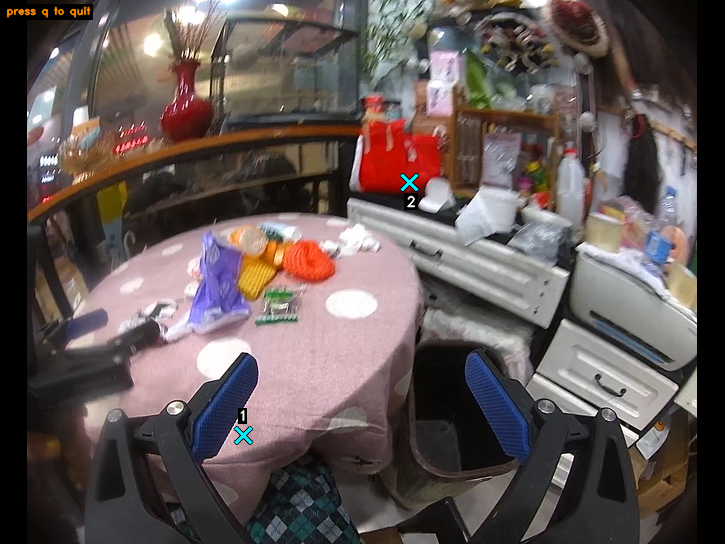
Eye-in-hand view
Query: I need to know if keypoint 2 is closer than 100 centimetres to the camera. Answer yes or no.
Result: Yes.
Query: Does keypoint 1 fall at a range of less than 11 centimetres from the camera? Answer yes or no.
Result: No.
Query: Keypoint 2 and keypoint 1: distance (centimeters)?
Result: Roughly 77 centimetres.
